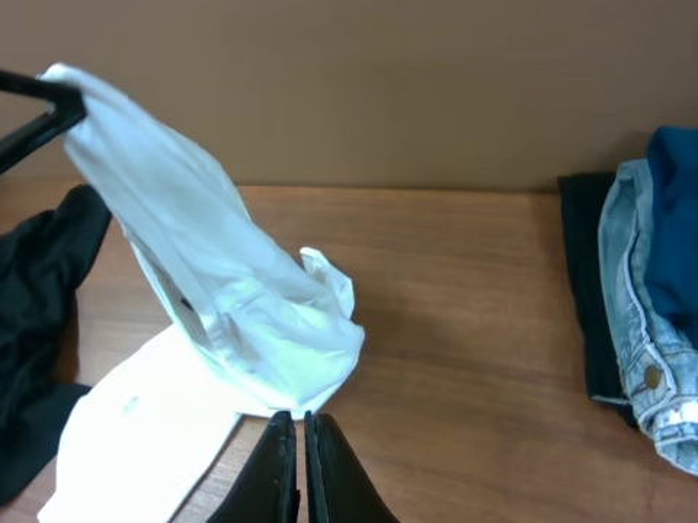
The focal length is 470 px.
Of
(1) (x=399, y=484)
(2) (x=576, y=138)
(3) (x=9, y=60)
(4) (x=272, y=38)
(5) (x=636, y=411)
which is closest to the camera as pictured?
(5) (x=636, y=411)

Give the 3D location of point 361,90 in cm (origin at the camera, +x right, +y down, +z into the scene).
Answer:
(1.2, -17.9, 49.6)

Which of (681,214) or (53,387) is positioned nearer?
(681,214)

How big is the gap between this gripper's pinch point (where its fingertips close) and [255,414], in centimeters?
40.2

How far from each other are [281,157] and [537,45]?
1.061ft

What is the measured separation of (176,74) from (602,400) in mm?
539

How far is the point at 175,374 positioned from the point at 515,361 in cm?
36.0

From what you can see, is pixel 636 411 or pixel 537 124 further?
pixel 537 124

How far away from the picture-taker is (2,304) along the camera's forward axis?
60.3cm

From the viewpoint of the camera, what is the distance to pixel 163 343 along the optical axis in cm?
54.5

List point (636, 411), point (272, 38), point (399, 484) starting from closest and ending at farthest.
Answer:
point (636, 411), point (399, 484), point (272, 38)

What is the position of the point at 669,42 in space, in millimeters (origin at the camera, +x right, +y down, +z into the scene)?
(254, -175, 395)

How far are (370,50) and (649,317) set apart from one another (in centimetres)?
33.3

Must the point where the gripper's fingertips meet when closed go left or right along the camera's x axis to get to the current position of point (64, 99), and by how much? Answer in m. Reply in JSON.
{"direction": "left", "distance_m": 0.131}

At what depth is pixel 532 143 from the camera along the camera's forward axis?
0.51 m

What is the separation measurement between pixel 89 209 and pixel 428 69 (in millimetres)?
548

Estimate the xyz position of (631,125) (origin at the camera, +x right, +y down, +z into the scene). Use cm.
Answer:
(26.8, -13.0, 47.0)

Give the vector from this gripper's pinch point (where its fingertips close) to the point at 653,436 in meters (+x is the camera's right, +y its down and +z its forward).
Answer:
(0.229, 0.093, 0.265)

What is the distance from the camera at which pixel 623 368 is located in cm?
40.6

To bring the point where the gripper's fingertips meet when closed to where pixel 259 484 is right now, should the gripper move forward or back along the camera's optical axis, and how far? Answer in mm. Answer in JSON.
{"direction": "back", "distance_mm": 32}

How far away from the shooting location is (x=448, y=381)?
461 mm

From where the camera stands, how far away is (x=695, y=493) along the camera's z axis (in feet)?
1.24

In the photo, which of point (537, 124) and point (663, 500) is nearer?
point (663, 500)

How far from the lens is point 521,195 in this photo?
1.882 feet

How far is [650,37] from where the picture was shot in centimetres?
39.4

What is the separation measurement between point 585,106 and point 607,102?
0.02m

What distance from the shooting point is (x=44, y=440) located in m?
0.48
